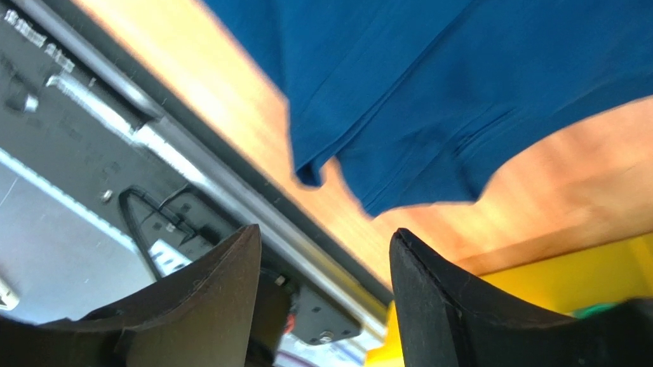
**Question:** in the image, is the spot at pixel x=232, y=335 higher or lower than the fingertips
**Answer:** Lower.

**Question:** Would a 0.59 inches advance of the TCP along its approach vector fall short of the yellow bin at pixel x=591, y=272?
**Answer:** Yes.

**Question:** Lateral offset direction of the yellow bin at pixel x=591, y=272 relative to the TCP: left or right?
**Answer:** Right.

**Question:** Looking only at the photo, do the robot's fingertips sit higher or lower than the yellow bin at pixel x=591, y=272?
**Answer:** Higher.

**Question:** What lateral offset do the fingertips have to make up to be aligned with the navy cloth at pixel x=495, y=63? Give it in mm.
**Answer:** Right: 80 millimetres.

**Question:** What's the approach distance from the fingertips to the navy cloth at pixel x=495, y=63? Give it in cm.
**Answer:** 8.2 centimetres.

